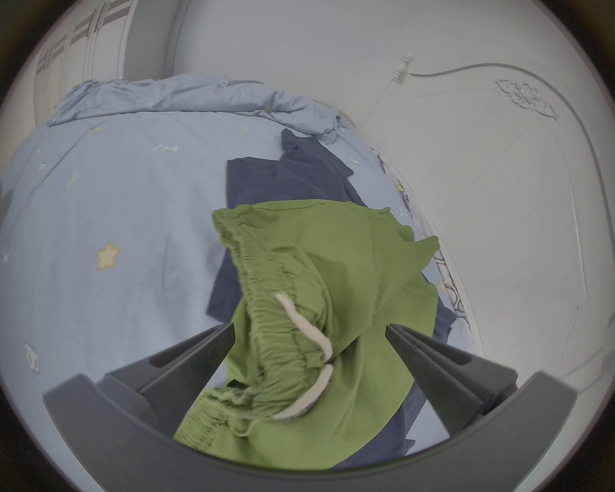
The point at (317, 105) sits 20.6 inches from the camera.
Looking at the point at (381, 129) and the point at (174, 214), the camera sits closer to the point at (174, 214).
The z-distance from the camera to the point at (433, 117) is 16.5 inches.
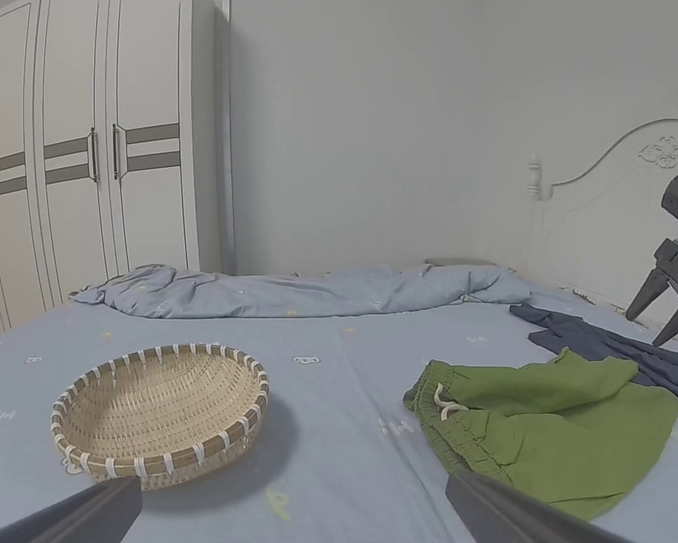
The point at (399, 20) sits 69.4 inches from the camera.
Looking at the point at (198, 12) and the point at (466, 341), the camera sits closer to the point at (466, 341).
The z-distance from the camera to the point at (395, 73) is 72.0 inches.
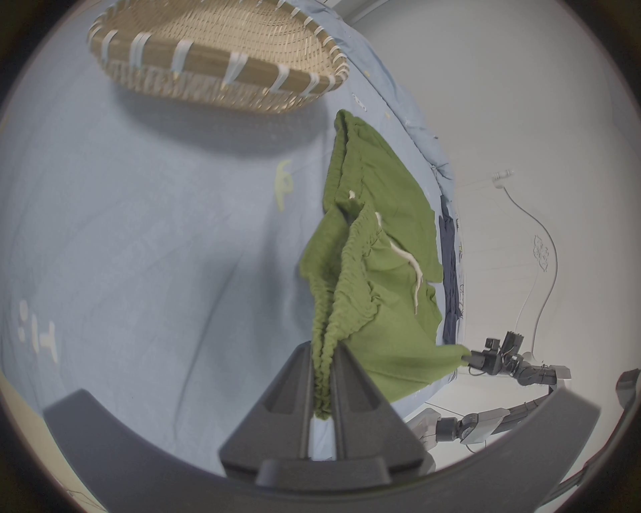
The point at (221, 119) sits 4.6 inches from the camera.
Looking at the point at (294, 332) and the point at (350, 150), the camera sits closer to the point at (294, 332).
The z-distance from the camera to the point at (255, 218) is 5.3 inches.
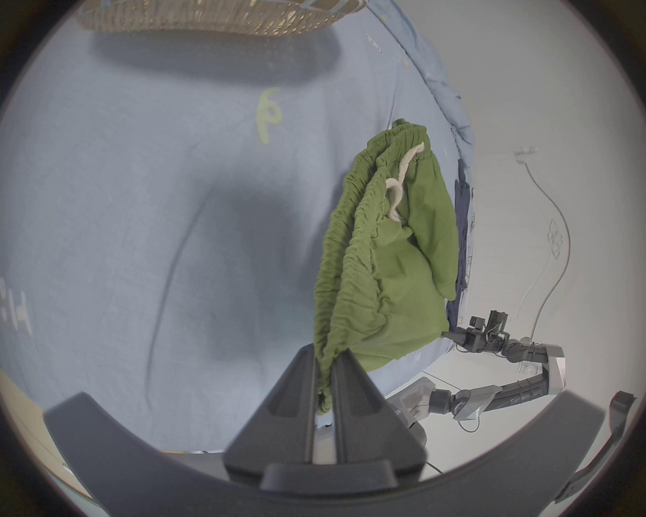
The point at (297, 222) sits 5.1 inches from the camera.
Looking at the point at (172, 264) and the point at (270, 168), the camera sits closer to the point at (172, 264).
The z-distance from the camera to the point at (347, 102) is 6.0 inches.
